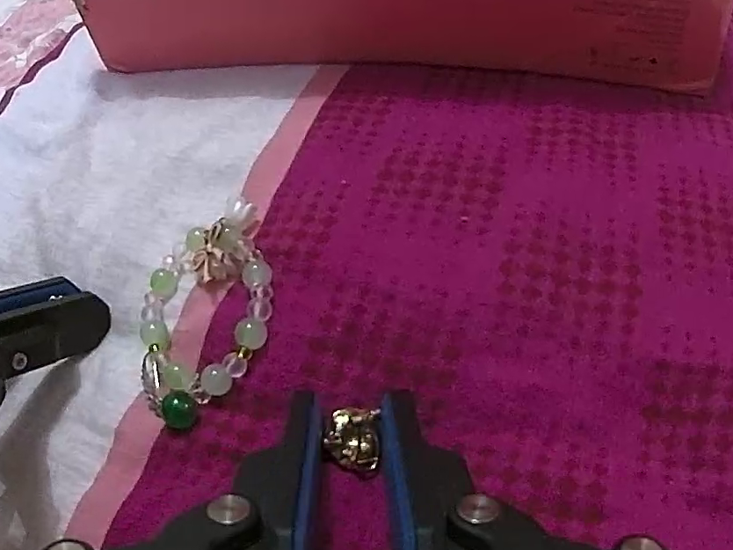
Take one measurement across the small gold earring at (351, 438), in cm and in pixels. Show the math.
True span ~ 1.4 cm
Edge pixels: (351, 407), (351, 472)
Apparent span = 472 - 407 = 65 px
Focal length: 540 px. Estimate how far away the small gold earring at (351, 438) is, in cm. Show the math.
Depth = focal length * true span / apparent span = 540 * 1.4 / 65 = 11.6 cm
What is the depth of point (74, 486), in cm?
12.3
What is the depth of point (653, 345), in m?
0.111
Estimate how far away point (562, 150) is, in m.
0.151
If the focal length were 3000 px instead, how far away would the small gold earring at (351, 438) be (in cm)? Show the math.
Depth = focal length * true span / apparent span = 3000 * 1.4 / 65 = 64.6 cm
